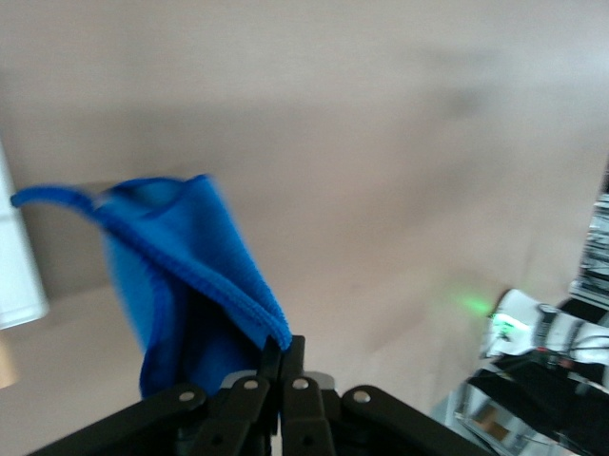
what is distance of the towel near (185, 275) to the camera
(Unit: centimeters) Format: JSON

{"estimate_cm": 16.2}

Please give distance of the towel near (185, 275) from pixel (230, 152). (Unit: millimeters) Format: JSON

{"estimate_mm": 321}

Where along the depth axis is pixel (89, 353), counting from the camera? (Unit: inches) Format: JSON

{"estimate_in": 16.6}

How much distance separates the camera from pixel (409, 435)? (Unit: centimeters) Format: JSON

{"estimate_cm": 9.3}

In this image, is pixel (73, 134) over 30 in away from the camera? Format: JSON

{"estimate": false}

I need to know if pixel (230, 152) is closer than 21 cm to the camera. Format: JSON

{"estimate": false}

